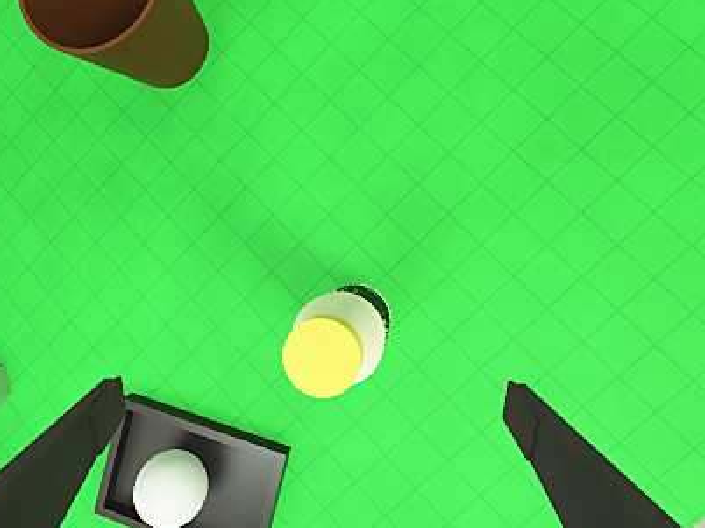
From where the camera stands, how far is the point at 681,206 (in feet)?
0.943

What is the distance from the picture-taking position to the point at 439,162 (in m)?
0.302

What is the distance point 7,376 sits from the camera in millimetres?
338

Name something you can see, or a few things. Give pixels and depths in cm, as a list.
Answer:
- ball [170, 490]: 27.6 cm
- bottle [332, 344]: 17.5 cm
- tray [232, 481]: 31.6 cm

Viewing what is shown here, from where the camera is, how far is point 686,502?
0.948ft

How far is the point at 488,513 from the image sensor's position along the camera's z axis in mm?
301

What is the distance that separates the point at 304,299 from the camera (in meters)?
0.313

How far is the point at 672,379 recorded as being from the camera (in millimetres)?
289

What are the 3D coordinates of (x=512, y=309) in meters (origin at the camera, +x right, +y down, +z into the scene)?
(0.098, 0.027, 0.298)

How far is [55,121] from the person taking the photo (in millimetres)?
333
